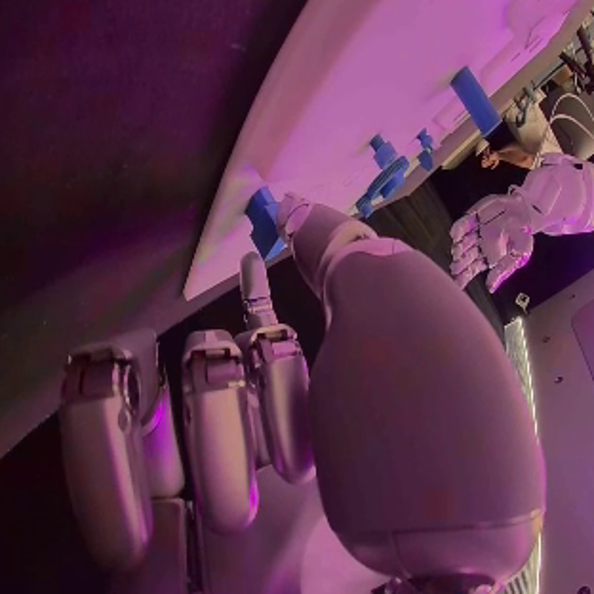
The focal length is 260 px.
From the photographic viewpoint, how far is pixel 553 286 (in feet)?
6.386

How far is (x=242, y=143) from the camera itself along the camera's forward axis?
92 millimetres

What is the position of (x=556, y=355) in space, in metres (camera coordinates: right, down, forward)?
(2.217, 0.391, 1.453)

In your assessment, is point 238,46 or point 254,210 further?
point 254,210

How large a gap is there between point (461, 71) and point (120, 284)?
21.6cm

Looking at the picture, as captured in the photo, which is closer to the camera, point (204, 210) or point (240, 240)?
point (204, 210)

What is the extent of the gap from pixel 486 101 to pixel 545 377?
240.9 cm

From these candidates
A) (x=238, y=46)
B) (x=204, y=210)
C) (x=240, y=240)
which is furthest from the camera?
(x=240, y=240)

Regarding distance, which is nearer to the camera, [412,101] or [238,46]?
[238,46]

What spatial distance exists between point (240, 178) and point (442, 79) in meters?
0.125

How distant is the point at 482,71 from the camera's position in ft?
0.548

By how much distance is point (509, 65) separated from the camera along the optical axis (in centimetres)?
16.9

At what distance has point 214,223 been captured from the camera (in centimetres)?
12.4

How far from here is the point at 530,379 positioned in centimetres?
157.7

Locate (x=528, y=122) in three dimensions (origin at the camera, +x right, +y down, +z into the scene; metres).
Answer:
(1.387, -0.889, 1.023)

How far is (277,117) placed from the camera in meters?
0.086

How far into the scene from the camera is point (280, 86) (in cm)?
7.5

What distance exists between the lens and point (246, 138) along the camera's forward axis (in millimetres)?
90

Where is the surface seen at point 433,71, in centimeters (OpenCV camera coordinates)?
(6.8, -9.5, 10.2)

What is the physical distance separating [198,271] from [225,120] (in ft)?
0.308

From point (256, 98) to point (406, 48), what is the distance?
0.195 ft

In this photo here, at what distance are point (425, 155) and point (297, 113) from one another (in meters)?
0.308

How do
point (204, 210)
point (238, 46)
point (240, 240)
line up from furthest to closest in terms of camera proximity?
point (240, 240)
point (204, 210)
point (238, 46)
